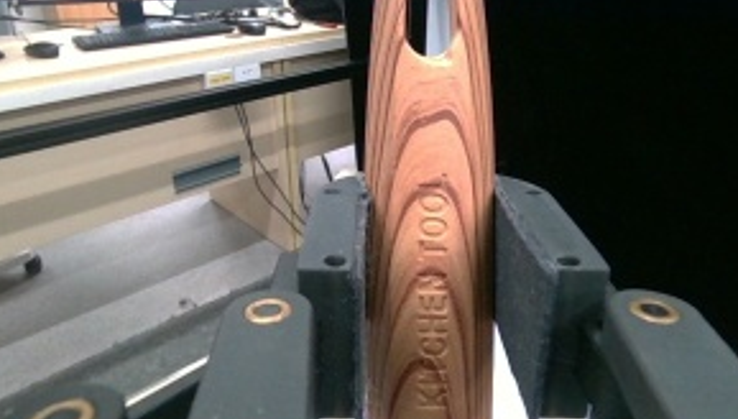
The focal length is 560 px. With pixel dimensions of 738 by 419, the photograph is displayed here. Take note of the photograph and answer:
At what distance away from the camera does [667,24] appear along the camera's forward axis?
3.235 feet

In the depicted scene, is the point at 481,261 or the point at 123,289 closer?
the point at 481,261

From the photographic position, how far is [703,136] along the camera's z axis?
100.6 cm

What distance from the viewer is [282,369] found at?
0.061 meters

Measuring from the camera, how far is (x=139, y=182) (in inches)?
56.82

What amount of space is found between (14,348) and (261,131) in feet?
2.861

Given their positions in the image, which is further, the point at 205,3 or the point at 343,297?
the point at 205,3

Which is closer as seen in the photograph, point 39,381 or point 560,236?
point 560,236

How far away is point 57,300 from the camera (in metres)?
1.646

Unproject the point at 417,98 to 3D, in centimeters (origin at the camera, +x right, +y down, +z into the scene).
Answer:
(0.8, -1.9, 9.6)

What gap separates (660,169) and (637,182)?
0.177 ft

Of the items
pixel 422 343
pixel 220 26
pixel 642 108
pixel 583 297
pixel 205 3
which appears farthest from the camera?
pixel 205 3

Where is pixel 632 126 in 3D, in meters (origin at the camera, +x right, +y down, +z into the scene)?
(0.523, -0.165, 1.092)

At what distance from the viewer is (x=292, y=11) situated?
180.4 cm

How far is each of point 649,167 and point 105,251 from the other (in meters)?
1.658

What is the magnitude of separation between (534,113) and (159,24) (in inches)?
43.98

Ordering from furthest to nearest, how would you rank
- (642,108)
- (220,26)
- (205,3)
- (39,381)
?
(205,3) → (220,26) → (39,381) → (642,108)

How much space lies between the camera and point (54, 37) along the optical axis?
1529 mm

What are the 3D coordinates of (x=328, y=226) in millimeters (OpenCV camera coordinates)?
(-6, 3, 88)

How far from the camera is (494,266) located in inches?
4.03

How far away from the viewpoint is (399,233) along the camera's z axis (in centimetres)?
9.8

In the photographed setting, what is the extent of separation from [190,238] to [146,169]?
535 millimetres

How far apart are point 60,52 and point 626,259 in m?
1.439
